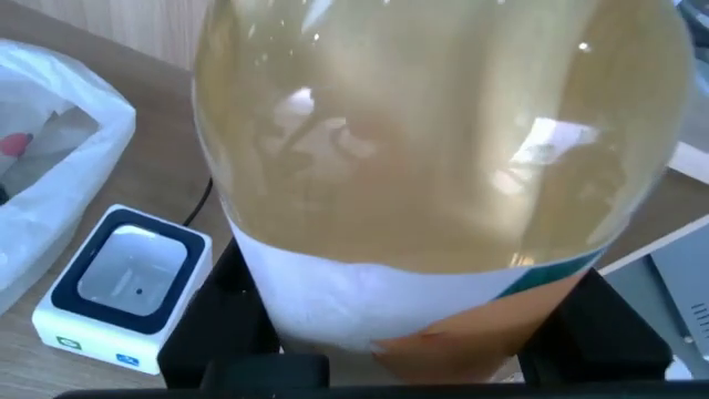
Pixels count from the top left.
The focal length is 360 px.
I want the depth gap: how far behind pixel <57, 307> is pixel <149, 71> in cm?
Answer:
Estimated 23.6cm.
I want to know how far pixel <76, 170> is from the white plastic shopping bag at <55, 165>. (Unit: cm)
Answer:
It comes to 1.5cm.
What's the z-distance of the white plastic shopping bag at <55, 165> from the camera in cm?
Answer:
Estimated at 30.8cm.
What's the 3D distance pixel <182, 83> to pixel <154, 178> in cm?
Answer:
It comes to 17.7cm.
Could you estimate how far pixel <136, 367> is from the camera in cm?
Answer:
29.1cm or so.
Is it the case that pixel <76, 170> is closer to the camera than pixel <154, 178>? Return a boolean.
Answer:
true
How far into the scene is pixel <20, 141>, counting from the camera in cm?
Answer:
31.6cm from the camera.
